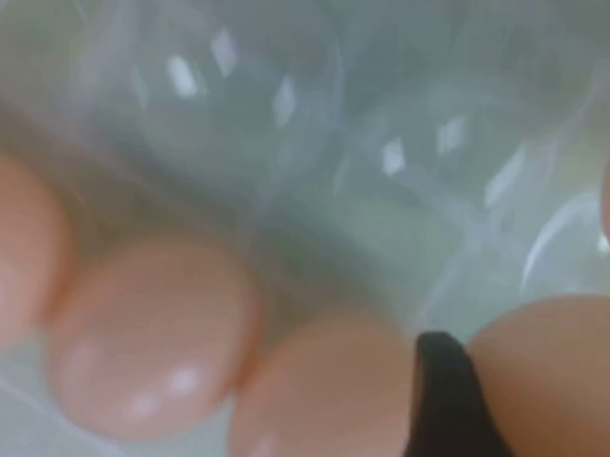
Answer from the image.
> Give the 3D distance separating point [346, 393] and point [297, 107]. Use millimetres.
68 mm
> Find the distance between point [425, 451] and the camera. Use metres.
0.079 m
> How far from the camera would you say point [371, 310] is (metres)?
0.193 m
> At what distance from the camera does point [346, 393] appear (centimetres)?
16.6 cm
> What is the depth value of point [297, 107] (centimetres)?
17.9 cm
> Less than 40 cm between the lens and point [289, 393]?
Yes
